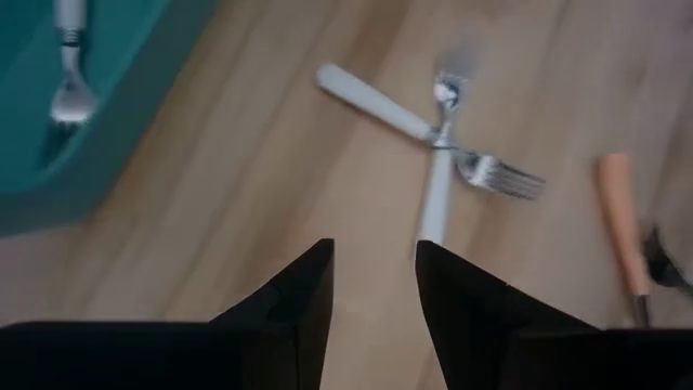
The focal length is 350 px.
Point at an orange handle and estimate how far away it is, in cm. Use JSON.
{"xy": [614, 169], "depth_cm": 26.6}
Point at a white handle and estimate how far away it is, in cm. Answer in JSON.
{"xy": [338, 81], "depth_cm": 23.4}
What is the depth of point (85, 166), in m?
0.155
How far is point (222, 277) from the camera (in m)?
0.214
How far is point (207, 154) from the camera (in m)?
0.219
